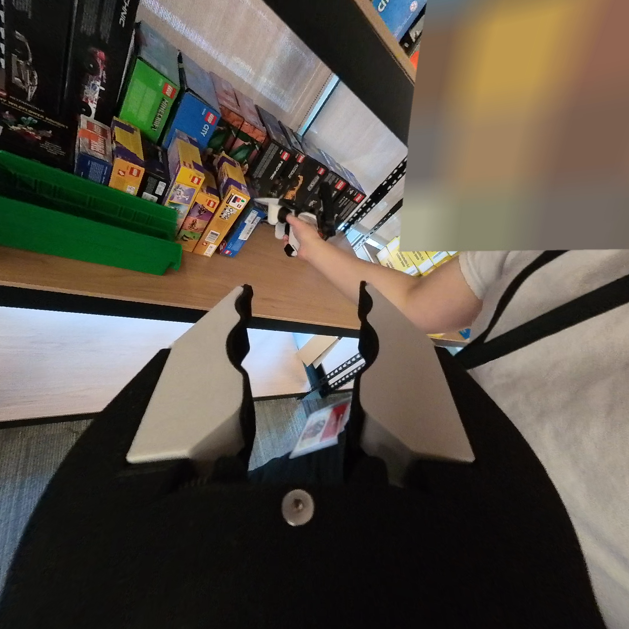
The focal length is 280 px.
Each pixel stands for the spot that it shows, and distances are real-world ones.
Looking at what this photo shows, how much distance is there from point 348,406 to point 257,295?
0.380 metres

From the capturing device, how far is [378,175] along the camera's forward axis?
1.269 m

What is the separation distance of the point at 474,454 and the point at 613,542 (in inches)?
8.78

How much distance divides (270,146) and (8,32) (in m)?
0.460

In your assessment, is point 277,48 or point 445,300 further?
point 277,48

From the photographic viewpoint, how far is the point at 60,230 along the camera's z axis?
41.8 centimetres

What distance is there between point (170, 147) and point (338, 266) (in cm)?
44.0

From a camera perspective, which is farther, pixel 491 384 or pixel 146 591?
pixel 491 384

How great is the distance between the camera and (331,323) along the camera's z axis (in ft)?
2.858

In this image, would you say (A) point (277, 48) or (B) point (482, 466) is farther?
(A) point (277, 48)

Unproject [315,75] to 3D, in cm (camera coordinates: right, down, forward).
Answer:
(0.3, -73.2, 85.2)

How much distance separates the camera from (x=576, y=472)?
0.203 metres

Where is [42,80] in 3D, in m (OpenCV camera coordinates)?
(-0.463, -0.400, 0.462)

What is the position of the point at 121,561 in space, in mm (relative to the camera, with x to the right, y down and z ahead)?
(-30, 39, 44)

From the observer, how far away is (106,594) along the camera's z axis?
4.1cm

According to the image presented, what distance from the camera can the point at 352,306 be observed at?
101.9 centimetres

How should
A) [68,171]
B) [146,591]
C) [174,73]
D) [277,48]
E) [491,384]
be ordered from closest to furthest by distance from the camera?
[146,591] → [491,384] → [68,171] → [174,73] → [277,48]

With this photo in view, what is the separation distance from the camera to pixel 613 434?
19.2 centimetres

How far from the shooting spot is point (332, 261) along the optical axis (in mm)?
514

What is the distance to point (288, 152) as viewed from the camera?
73.3cm

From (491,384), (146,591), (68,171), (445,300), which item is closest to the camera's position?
(146,591)

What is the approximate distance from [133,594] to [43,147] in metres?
0.631
